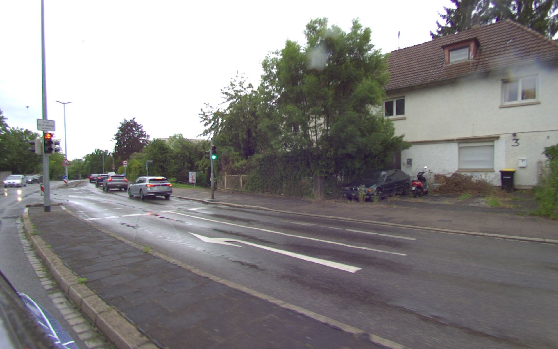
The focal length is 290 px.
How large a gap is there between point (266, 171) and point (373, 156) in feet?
20.5

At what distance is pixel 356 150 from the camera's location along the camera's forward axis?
12.7m

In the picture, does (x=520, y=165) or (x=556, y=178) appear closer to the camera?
(x=556, y=178)

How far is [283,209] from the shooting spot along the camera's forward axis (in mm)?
12455

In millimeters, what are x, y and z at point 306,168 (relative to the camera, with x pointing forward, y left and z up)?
(15105, -1649, 260)

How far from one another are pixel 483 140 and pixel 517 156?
61.9 inches

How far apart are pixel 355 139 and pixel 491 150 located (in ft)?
23.1

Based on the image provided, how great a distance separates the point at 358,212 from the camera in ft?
35.7

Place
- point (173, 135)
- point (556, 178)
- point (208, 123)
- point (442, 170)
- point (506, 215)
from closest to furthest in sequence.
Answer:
point (506, 215) < point (556, 178) < point (442, 170) < point (208, 123) < point (173, 135)

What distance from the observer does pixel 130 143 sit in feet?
239

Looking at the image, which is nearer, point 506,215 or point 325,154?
point 506,215

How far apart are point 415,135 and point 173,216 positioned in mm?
13682

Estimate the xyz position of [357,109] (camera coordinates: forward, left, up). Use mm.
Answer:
(12609, -3588, 2709)

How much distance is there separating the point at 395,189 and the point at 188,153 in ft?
119

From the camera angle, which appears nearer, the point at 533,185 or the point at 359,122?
the point at 359,122

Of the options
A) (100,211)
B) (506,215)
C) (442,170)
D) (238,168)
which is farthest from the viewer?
(238,168)

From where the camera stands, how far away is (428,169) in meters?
16.2

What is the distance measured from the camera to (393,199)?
44.4 ft

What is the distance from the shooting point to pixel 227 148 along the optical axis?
2431cm

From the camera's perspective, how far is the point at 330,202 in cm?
1356

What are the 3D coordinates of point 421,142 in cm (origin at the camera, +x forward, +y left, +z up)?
(1649, -837, 174)

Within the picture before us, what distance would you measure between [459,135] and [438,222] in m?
8.83

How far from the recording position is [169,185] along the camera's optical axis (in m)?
18.1
